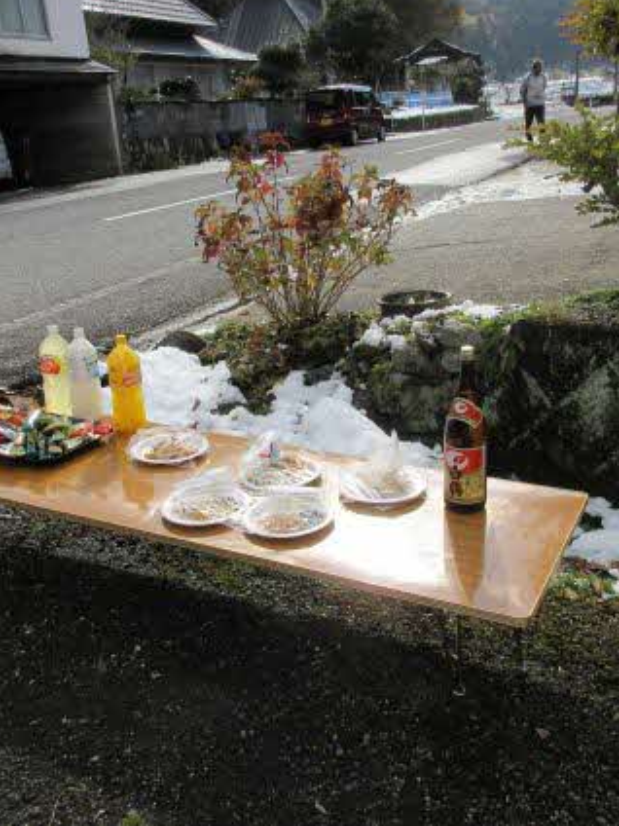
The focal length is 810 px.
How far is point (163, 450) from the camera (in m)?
3.248
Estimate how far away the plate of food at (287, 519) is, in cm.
263.3
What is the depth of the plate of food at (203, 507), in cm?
273.0
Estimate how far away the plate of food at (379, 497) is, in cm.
279.5
